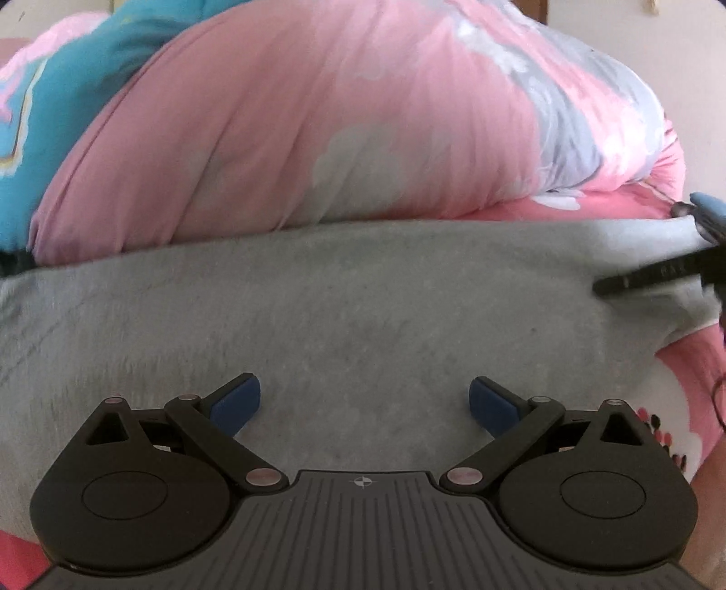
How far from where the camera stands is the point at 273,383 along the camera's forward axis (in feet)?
0.51

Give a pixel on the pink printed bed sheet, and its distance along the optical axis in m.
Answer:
(613, 207), 0.451 m

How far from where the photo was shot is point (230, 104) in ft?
0.60

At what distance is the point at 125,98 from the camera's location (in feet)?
0.48

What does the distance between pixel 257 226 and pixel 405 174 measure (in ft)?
0.42

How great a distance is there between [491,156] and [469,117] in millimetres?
48

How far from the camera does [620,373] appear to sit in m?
0.16

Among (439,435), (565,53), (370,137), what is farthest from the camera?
(565,53)

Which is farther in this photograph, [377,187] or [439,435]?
[377,187]

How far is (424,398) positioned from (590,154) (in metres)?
0.45

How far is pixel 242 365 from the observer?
0.535 feet

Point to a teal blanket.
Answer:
(68, 91)

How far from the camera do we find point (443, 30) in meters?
0.29

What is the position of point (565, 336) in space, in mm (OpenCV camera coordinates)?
(128, 24, 188)

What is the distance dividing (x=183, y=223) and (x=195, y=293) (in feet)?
0.19

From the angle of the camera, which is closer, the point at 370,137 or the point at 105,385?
the point at 105,385

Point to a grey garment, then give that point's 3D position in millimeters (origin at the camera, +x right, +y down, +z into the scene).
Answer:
(363,309), at (0, 6, 200)

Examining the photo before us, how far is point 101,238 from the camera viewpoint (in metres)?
0.20

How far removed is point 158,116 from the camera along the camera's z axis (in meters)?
0.16

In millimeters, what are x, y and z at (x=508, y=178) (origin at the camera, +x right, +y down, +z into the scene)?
(160, -133, 335)
